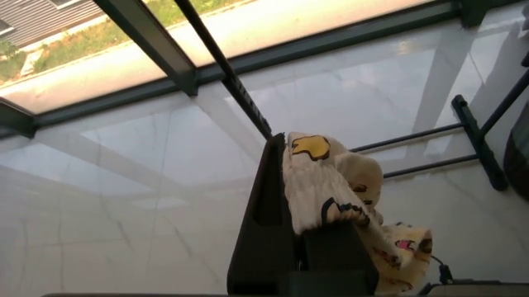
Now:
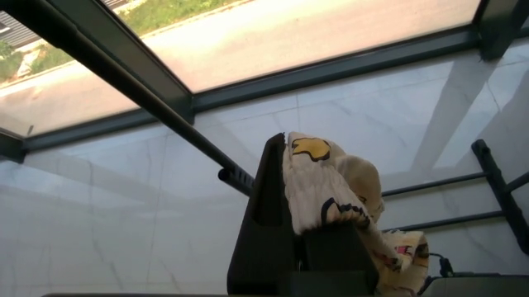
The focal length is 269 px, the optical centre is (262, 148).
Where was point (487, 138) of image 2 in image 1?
[465, 94]
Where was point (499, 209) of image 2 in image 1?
[474, 152]
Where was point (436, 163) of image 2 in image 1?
[417, 116]
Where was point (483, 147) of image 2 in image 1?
[461, 101]
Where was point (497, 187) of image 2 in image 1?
[472, 135]
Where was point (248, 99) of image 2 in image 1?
[245, 68]
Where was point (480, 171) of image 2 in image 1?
[458, 122]
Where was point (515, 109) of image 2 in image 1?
[488, 65]
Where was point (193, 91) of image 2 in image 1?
[197, 65]
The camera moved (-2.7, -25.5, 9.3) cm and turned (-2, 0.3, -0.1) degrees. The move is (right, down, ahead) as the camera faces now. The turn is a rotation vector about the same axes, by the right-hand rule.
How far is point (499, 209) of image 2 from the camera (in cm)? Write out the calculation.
In image 1: (474, 152)
Lens distortion: small
With the camera's turn undone = (474, 152) rotated by (2, -0.3, 0.1) degrees = (472, 143)
Shift in y = 143 - 209 = -66 px
Pixels from centre = 143 - 148 = -5 px
Depth = (focal length * move down - pixels from centre * move ahead) / shift = (269 * (-25.5) - (-5) * 9.3) / (-66) = (-6859.5 - (-46.5)) / (-66) = -6813 / (-66) = 103.2 cm
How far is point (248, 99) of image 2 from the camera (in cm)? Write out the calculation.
In image 1: (245, 68)
Lens distortion: small
With the camera's turn undone = (245, 68) rotated by (2, -0.3, 0.1) degrees = (244, 58)
Shift in y = 58 - 99 = -41 px
Pixels from centre = 58 - 148 = -90 px
Depth = (focal length * move down - pixels from centre * move ahead) / shift = (269 * (-25.5) - (-90) * 9.3) / (-41) = (-6859.5 - (-837)) / (-41) = -6022.5 / (-41) = 146.9 cm
